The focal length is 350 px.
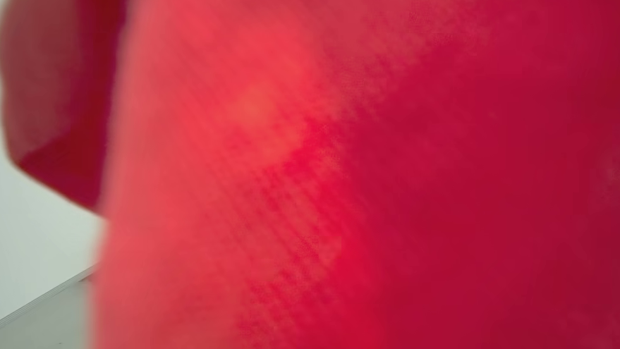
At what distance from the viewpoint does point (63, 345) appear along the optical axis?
686 mm

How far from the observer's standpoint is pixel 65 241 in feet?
2.342

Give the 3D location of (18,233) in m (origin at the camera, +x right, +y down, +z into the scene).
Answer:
(-0.513, 0.105, 0.633)

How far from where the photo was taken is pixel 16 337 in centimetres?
69.9

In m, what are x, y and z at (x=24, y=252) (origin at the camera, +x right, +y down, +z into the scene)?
(-0.516, 0.141, 0.647)

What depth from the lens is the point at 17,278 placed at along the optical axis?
643mm

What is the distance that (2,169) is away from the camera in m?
0.590

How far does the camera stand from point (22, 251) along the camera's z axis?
2.114 feet

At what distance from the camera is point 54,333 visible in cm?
71.5

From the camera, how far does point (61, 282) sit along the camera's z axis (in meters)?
0.722

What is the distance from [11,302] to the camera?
64.0cm
